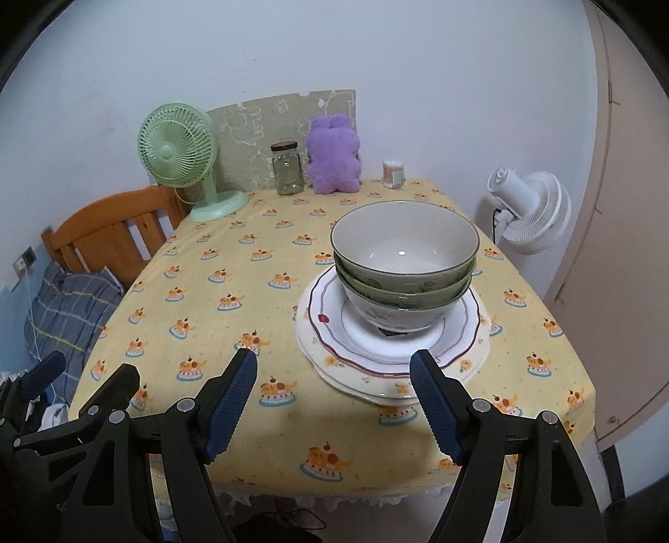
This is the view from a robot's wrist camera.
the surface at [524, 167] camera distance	26.4 inches
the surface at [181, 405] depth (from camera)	2.7 inches
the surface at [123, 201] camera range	25.2 inches
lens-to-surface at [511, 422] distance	2.5 inches
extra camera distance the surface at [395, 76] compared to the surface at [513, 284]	7.3 inches
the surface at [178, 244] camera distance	19.5 inches
